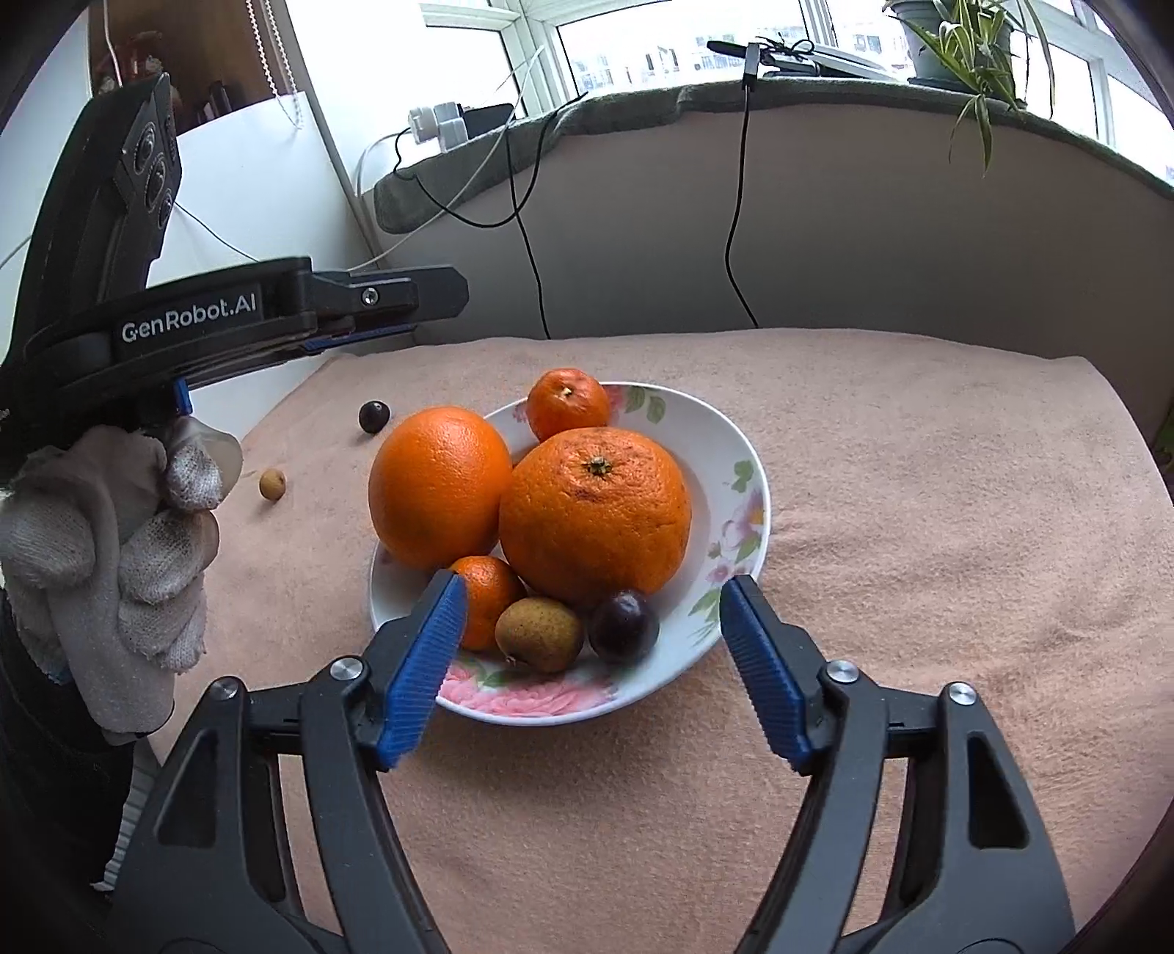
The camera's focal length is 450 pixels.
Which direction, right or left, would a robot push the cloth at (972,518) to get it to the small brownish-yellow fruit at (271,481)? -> Left.
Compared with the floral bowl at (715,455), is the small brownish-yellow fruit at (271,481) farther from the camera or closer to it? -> Farther.
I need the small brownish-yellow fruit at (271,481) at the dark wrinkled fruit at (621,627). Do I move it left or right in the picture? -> Right.
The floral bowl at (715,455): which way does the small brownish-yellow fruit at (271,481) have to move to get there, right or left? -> Right.
